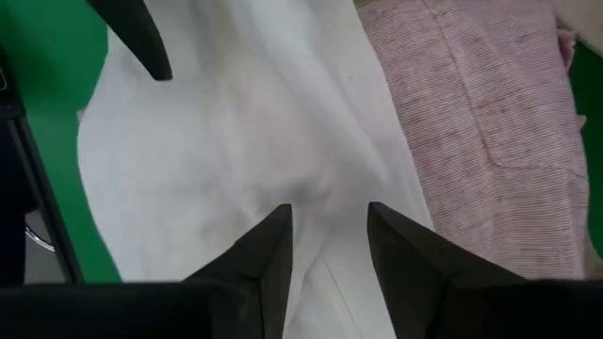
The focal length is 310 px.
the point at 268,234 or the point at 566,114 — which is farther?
the point at 566,114

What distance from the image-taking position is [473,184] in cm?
12.8

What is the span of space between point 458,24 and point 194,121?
0.12 metres

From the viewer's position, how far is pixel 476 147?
12.8 cm

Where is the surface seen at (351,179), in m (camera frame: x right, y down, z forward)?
(0.021, 0.004, 0.120)

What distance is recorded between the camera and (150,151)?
5.07 inches

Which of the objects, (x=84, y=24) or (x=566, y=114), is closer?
(x=566, y=114)

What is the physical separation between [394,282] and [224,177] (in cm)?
7.7

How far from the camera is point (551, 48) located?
133 mm

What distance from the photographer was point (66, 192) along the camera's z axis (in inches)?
11.30

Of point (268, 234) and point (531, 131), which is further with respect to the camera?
point (531, 131)

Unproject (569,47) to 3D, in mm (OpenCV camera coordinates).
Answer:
(122, -55, 136)

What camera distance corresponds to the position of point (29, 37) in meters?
0.27

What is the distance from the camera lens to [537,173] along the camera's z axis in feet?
0.41

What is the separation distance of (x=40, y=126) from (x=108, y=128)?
8.47 inches

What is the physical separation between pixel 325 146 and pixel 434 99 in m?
0.05

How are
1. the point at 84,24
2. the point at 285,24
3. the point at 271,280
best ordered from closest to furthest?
the point at 271,280 → the point at 285,24 → the point at 84,24

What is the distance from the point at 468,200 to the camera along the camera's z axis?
0.422 ft

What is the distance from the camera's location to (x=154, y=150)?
129 millimetres

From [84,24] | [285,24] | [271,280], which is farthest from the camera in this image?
[84,24]

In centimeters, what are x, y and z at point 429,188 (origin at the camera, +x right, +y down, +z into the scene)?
(5.5, 0.8, 12.7)

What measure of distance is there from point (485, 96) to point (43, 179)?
0.36m

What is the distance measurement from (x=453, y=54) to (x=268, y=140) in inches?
3.48
